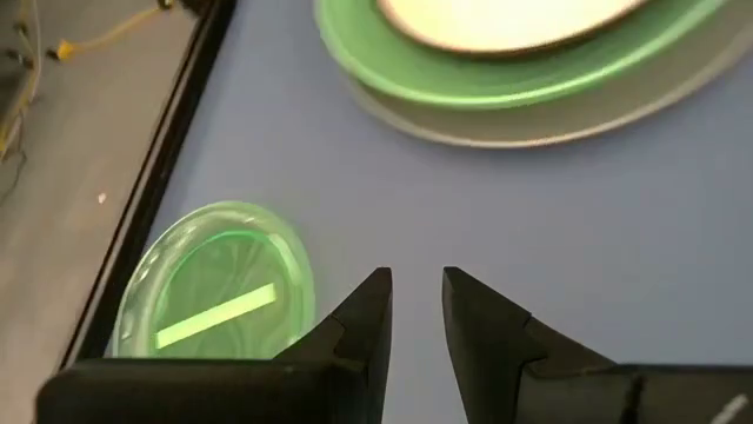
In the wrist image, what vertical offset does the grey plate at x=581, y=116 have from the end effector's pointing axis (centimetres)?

3.7 up

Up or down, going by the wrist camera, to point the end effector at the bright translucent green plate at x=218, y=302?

down

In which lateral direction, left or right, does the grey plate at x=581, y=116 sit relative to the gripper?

right

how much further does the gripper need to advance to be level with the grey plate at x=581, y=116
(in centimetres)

11.0

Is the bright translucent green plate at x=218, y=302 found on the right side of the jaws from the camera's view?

No

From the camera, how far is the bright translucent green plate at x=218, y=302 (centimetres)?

26.5

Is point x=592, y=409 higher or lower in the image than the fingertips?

Lower

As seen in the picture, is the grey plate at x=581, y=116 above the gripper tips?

Yes

